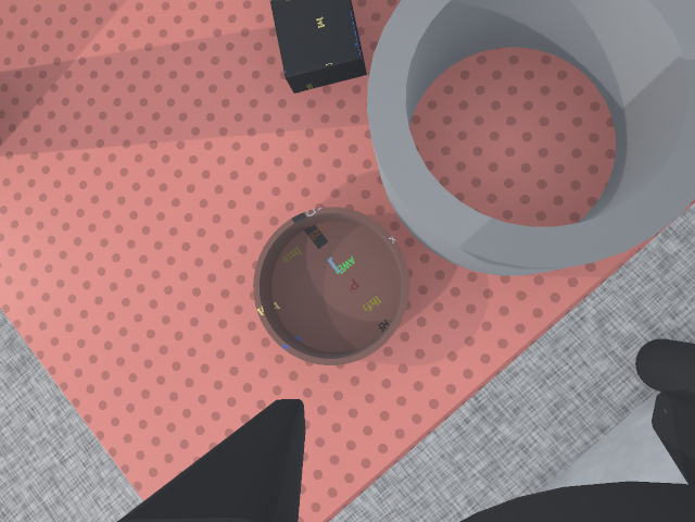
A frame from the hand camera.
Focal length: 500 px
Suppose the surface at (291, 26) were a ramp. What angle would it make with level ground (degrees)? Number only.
0
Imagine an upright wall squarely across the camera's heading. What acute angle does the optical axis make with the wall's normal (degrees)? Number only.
82
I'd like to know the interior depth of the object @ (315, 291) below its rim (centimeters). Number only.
1.2
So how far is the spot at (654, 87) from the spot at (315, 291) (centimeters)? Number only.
12.9
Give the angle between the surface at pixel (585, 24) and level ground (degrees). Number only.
90
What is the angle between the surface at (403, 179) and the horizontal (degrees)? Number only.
0
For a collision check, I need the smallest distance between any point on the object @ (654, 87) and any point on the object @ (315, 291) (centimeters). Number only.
0.7
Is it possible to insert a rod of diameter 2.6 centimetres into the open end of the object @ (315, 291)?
Yes.
